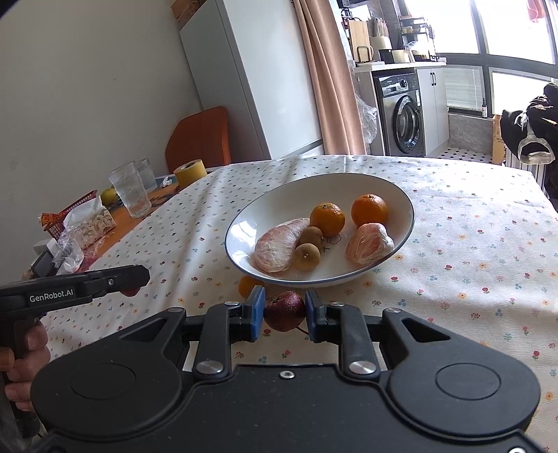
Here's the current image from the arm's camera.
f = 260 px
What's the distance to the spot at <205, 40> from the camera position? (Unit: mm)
956

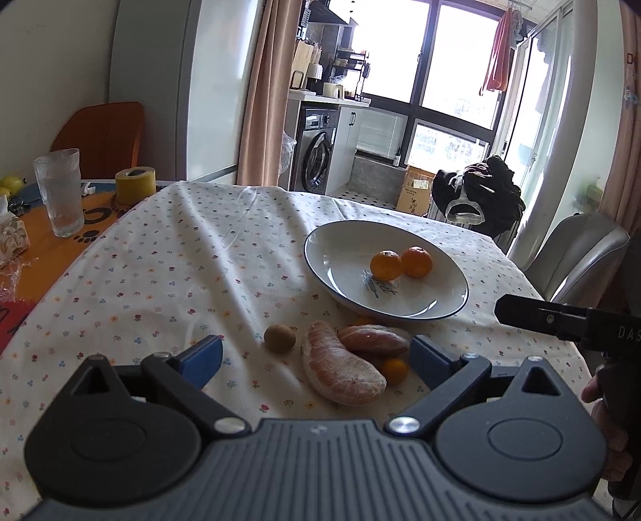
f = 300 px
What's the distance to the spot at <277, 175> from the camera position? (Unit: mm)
1412

